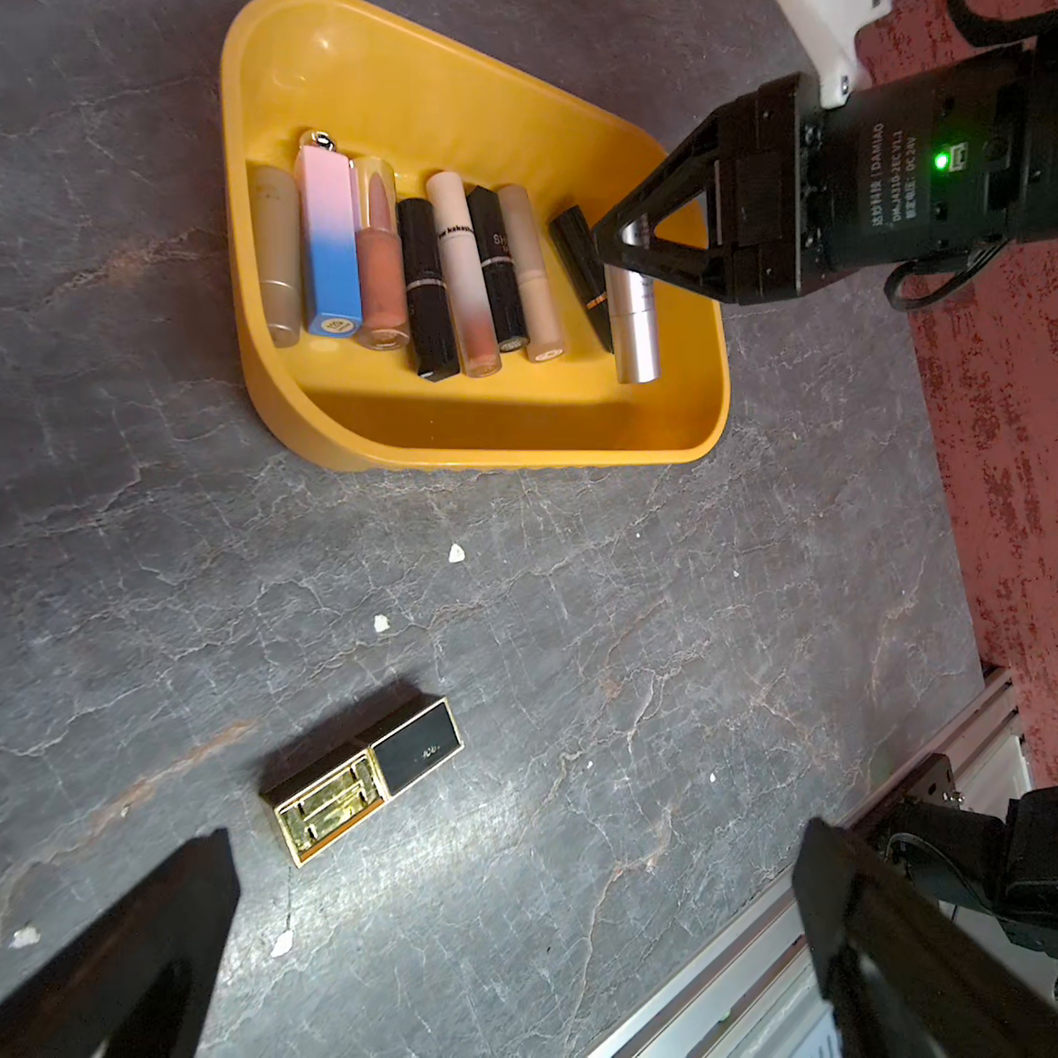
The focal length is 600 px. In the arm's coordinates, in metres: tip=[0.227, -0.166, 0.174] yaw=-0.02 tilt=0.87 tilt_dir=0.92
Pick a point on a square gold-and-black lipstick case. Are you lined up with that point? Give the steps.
Square gold-and-black lipstick case: at (367, 773)
Going straight down, the gripper lands at: (268, 740)
Error right in the picture ~ 0.032 m
Error up in the picture ~ -0.011 m
Picture right, in the arm's axes = (cos(yaw), sin(yaw)) = (cos(-0.02), sin(-0.02)) = (1.000, -0.020)
Picture up, in the arm's axes = (-sin(yaw), cos(yaw)) = (0.020, 1.000)
Move = error right * picture right + error up * picture up = 0.032 * (1.000, -0.020) + (-0.011) * (0.020, 1.000) = (0.032, -0.012) m
Target = tip + move = (0.227, -0.166) + (0.032, -0.012) = (0.259, -0.178) m
Length of the move = sqrt(0.032**2 + (-0.012)**2) = 0.034 m
Lined up (within 0.02 m)? 0.034 >= 0.02, so no
